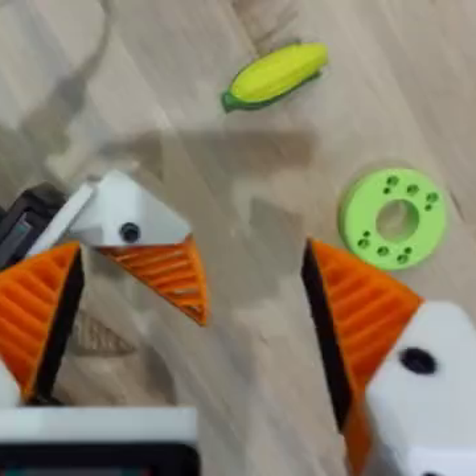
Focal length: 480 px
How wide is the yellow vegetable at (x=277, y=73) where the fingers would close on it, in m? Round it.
0.03 m.
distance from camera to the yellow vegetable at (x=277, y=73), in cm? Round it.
38 cm.
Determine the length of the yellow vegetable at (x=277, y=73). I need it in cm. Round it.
9 cm.
